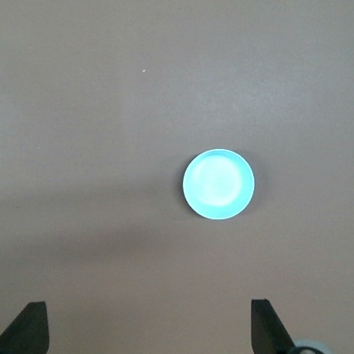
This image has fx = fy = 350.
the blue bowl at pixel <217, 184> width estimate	123 mm.
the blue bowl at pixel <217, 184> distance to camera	612 mm.
